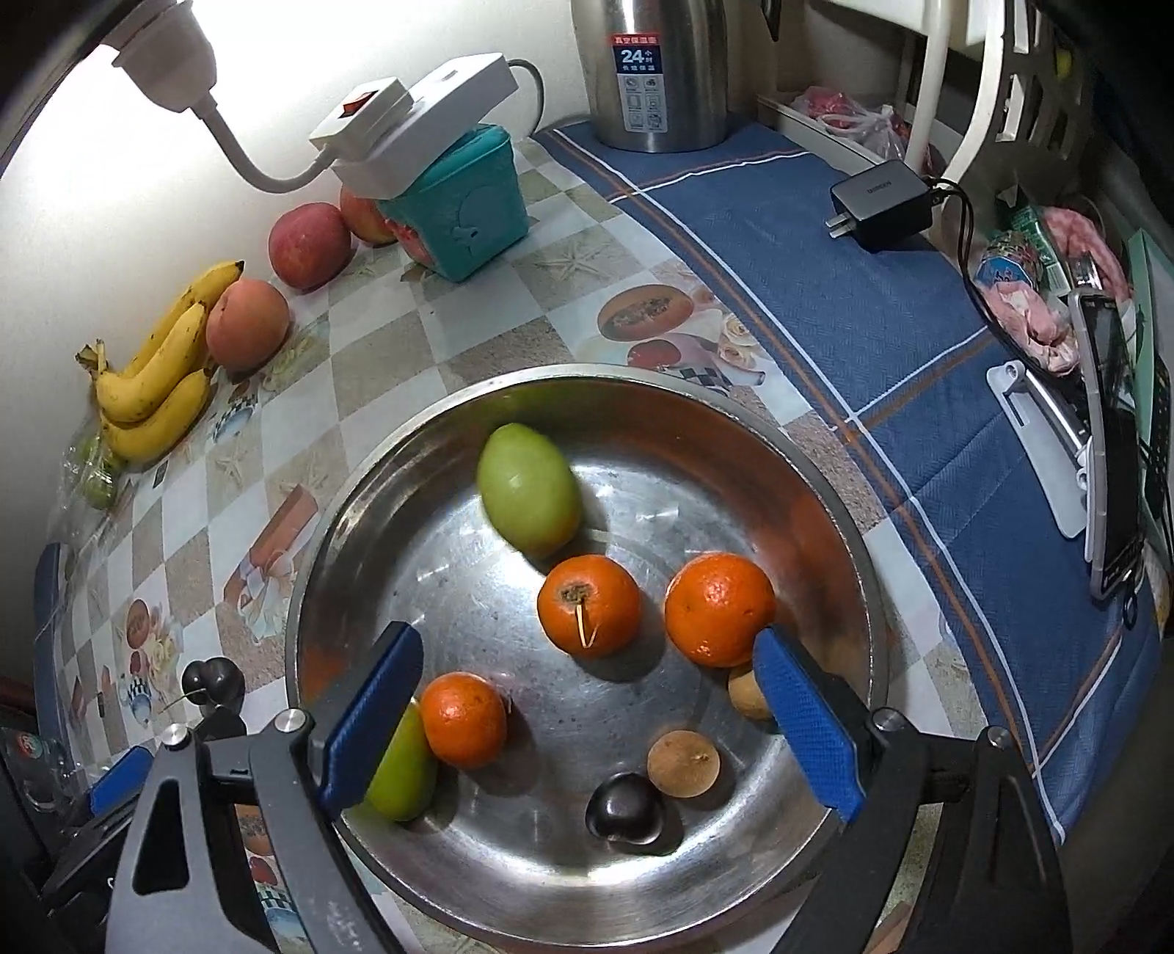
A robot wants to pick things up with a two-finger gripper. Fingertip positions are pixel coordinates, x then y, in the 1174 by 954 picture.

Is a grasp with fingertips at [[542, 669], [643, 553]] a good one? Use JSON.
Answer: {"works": true}

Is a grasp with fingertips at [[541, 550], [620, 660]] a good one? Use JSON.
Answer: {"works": false, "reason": "blocked"}

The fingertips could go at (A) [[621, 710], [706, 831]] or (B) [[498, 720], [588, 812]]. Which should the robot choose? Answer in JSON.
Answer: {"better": "A", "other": "finger_hits_object"}

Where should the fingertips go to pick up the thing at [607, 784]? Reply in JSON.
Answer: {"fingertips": [[601, 741], [699, 824]]}

